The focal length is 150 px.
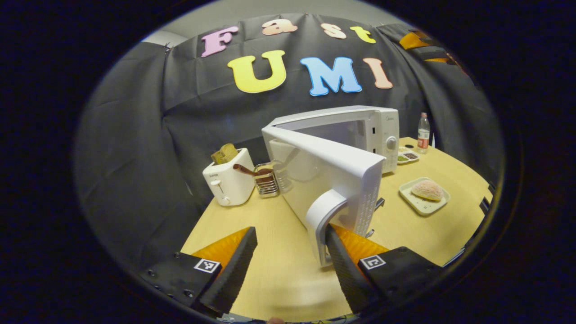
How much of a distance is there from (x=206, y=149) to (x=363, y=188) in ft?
2.88

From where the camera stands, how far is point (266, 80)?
26.94 inches

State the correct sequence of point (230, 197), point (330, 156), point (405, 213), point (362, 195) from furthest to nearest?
point (230, 197)
point (405, 213)
point (330, 156)
point (362, 195)

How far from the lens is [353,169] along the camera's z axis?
0.330ft

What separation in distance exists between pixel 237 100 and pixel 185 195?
2.355 ft

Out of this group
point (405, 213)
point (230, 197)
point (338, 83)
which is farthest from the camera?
point (338, 83)

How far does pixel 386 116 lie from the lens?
355mm

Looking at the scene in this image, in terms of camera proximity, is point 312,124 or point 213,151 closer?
point 312,124

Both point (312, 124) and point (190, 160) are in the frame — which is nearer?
point (312, 124)

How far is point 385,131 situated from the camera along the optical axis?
1.246 ft

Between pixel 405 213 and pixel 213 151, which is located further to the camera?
pixel 213 151

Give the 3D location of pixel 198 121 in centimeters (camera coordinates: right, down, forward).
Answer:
(-52.8, -28.3, 69.4)

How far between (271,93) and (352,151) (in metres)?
0.75

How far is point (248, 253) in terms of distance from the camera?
0.339ft

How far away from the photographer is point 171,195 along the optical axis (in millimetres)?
599

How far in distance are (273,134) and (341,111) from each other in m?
0.24

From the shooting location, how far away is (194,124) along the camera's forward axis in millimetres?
696

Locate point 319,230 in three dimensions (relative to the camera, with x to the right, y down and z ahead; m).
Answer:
(0.029, 0.069, 0.116)

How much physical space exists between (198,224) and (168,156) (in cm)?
53.7

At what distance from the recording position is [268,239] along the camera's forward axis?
321 millimetres

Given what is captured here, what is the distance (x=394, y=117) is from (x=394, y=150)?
0.13 m

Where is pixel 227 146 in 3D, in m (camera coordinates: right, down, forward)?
(-0.238, -0.076, 0.519)

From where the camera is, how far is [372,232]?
0.26m
